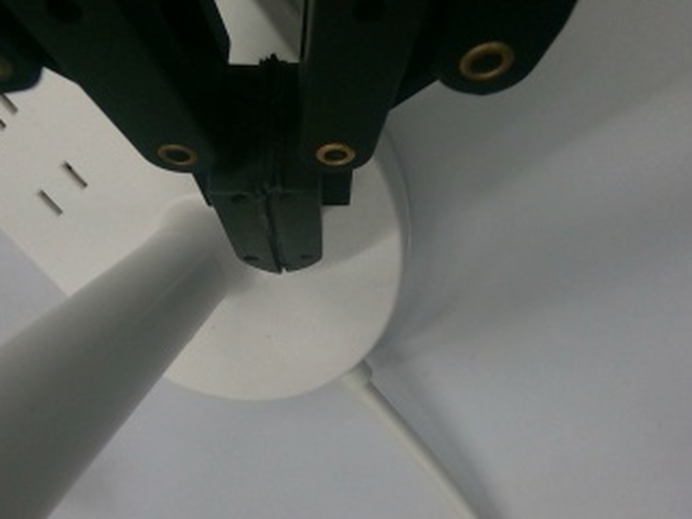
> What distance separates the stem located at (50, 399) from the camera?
I'd say 6.1 cm.
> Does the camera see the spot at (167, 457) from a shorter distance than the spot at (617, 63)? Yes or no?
No
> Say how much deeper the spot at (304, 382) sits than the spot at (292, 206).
by 5.5 cm
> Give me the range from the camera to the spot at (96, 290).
Depth: 8.1 cm.
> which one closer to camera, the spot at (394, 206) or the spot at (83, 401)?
The spot at (83, 401) is closest.
